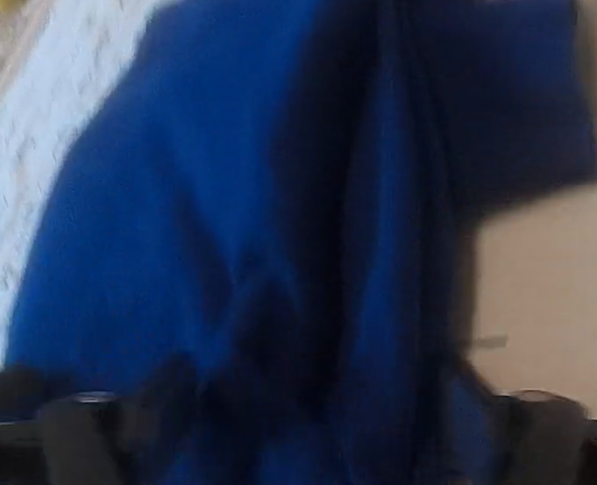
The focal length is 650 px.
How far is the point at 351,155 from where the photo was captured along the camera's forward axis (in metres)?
0.160

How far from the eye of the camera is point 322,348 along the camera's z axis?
0.148 meters

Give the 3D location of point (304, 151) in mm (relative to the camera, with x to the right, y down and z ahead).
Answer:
(1, -22, 158)

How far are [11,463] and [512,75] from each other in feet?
0.509

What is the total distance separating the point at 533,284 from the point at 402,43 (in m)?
0.069

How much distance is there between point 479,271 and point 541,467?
95mm

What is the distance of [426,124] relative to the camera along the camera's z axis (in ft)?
0.533

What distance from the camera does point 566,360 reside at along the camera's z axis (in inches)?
5.53

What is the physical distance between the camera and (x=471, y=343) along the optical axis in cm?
15.5

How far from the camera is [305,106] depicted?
0.523 ft

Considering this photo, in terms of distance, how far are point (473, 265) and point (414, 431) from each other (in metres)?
0.053

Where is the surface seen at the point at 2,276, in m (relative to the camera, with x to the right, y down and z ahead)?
(-0.193, 0.024, 0.397)

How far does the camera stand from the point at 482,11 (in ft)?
0.563

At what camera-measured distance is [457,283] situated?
163 millimetres

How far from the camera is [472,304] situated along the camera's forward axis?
0.526 ft

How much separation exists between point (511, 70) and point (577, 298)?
0.068m

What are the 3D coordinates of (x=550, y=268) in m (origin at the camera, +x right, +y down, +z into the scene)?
(0.062, 0.007, 0.153)

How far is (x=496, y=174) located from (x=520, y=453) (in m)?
0.106
